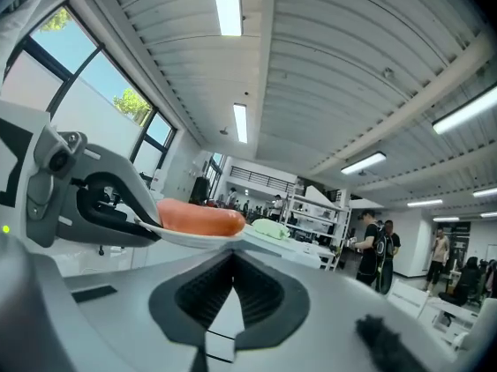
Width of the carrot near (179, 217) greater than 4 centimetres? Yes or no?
No.
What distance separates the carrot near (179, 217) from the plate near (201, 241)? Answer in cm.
2.9
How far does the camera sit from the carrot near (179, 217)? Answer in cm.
11.0
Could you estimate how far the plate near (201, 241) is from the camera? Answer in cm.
10.0
